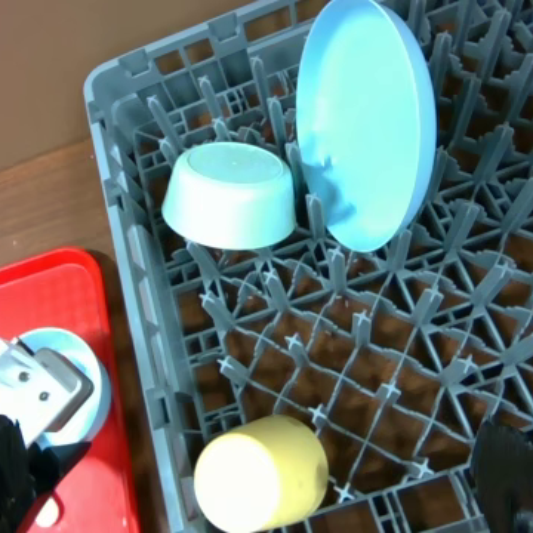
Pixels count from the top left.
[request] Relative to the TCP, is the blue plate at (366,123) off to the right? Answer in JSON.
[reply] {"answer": true}
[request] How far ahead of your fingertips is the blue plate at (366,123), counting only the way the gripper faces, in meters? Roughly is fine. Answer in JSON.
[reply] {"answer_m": 0.31}
